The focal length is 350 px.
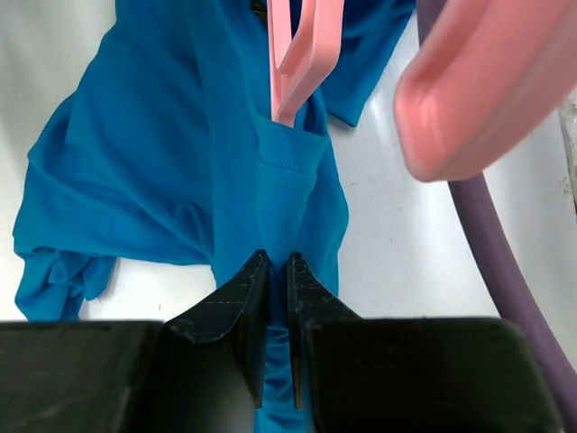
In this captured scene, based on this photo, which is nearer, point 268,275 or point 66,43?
point 268,275

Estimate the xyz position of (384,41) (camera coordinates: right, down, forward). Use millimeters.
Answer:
(66, -127, 247)

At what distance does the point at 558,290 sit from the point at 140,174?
0.328 metres

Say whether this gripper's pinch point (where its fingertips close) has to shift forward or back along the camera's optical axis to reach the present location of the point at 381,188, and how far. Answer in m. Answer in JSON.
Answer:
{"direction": "forward", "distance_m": 0.122}

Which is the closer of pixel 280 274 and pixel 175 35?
pixel 280 274

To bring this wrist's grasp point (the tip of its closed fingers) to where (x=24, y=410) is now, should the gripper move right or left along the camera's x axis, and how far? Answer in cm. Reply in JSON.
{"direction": "left", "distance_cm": 1.6}

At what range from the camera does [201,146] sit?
0.262 metres

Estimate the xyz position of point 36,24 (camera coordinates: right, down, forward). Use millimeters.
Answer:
(-238, -184, 327)

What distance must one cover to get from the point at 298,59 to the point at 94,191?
0.261 metres

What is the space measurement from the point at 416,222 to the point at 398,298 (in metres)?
0.063

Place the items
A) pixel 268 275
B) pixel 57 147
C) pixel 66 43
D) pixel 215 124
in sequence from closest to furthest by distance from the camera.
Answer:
1. pixel 268 275
2. pixel 215 124
3. pixel 57 147
4. pixel 66 43

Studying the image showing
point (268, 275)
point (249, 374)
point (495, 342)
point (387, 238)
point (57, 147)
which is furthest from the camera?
point (57, 147)

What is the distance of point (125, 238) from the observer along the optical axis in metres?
0.306

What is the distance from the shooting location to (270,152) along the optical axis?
0.428ft

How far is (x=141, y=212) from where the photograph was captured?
11.76 inches

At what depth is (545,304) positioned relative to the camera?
0.256 meters

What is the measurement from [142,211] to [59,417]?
29.1 cm

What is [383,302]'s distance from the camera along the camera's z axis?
0.942 feet

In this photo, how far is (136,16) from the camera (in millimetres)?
268

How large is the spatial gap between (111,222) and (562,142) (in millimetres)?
348

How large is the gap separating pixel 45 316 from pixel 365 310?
304 millimetres

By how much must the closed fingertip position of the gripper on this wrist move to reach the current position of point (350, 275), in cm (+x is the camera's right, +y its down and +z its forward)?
(5.4, 2.8, 14.1)

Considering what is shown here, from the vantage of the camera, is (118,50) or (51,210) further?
(51,210)

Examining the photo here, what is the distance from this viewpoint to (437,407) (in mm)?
29

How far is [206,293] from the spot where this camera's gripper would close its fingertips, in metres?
0.201

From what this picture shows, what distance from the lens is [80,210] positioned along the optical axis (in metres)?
0.305

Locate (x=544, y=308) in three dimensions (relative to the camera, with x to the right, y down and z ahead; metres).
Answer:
(0.187, 0.064, 0.257)
